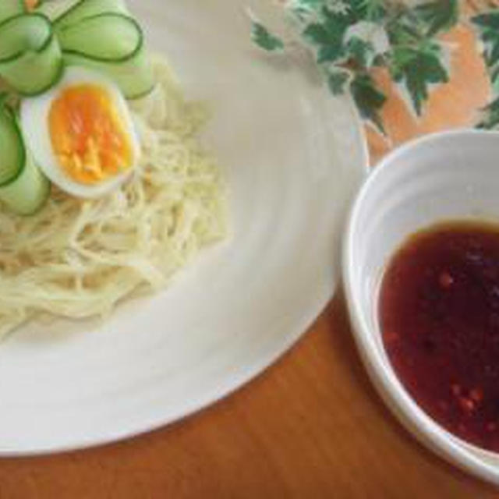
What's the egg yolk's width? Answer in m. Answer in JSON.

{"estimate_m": 0.030}

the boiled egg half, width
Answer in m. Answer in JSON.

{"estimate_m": 0.043}

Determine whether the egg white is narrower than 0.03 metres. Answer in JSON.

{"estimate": false}

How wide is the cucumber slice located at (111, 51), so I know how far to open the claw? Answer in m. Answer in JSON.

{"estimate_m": 0.026}

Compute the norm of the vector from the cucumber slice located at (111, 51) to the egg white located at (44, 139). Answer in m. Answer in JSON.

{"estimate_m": 0.047}

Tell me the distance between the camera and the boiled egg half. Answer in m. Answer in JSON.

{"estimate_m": 0.548}

